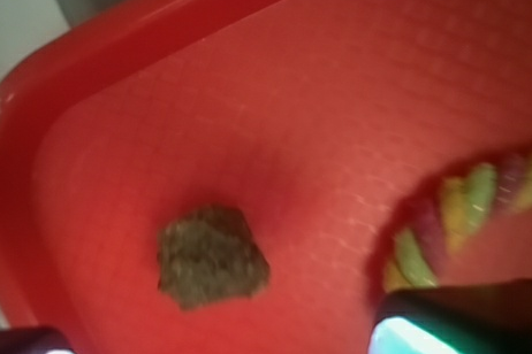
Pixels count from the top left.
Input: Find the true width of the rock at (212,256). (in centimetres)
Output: 3.1 centimetres or so.
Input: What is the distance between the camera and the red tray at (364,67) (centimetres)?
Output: It's roughly 12.9 centimetres from the lens.
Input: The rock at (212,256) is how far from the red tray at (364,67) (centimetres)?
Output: It comes to 8.2 centimetres.
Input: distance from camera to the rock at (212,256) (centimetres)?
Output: The camera is 11.2 centimetres from the rock at (212,256).
